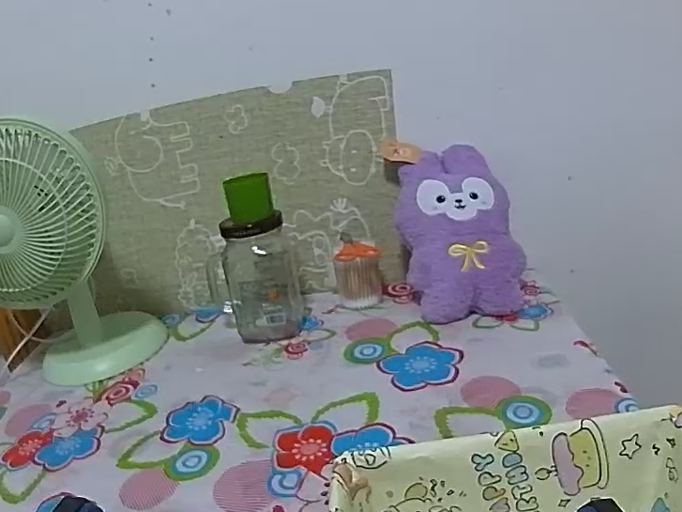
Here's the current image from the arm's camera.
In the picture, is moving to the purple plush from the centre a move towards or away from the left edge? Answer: Away from
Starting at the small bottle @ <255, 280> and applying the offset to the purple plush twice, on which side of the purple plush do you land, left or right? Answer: Right
